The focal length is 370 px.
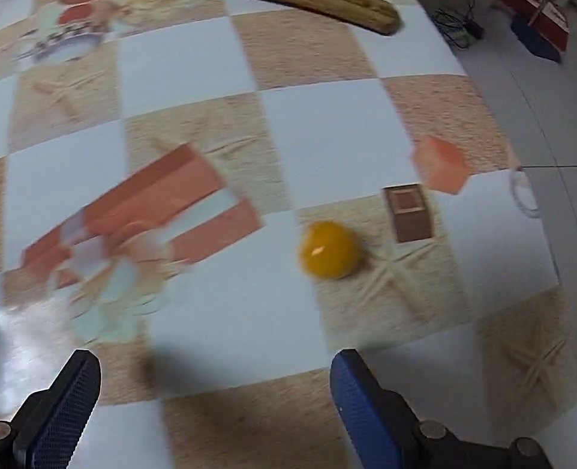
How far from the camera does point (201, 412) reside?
0.402 feet

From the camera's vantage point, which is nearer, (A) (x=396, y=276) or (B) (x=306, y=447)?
(B) (x=306, y=447)

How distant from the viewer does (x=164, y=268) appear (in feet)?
0.453

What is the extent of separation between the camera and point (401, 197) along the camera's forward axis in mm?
159

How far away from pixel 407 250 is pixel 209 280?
0.083 meters

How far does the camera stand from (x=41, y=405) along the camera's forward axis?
6.9cm

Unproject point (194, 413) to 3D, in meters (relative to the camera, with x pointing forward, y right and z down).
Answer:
(0.122, -0.033, 0.066)

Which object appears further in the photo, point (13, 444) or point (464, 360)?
point (464, 360)

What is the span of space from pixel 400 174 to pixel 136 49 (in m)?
0.152

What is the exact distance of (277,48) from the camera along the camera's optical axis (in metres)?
0.182

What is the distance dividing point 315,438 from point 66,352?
10.4cm

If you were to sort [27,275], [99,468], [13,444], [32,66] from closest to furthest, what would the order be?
[13,444], [99,468], [27,275], [32,66]

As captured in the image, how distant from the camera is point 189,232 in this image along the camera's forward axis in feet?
0.472

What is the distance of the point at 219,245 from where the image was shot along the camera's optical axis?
14.4 centimetres

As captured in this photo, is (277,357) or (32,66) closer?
(277,357)

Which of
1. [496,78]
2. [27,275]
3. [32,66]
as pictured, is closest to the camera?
[27,275]

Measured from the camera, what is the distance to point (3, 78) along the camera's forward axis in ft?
0.530

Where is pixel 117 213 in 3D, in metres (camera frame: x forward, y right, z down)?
(0.143, -0.071, -0.010)

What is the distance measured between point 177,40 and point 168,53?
11 millimetres

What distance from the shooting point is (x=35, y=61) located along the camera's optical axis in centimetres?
16.7

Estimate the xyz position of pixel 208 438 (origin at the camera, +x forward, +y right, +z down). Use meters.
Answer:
(0.120, -0.027, 0.075)

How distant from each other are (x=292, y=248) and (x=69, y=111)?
13.1cm

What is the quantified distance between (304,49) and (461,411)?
18.9 cm
